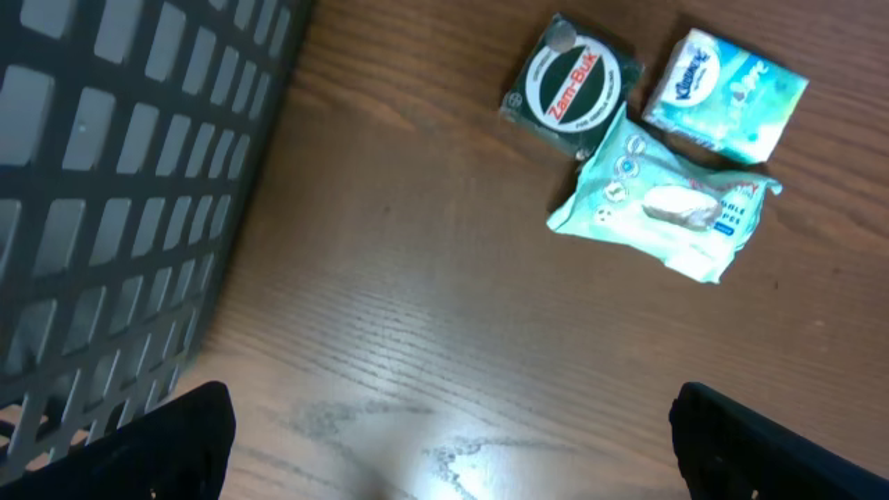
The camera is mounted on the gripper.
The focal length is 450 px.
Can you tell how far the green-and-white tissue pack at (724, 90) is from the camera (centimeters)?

25.8 cm or so.

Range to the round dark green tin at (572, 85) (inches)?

The camera is 10.5 in from the round dark green tin at (572, 85).

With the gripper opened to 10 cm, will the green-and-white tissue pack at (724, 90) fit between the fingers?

yes

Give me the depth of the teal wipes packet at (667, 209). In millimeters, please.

The teal wipes packet at (667, 209) sits about 272 mm away.

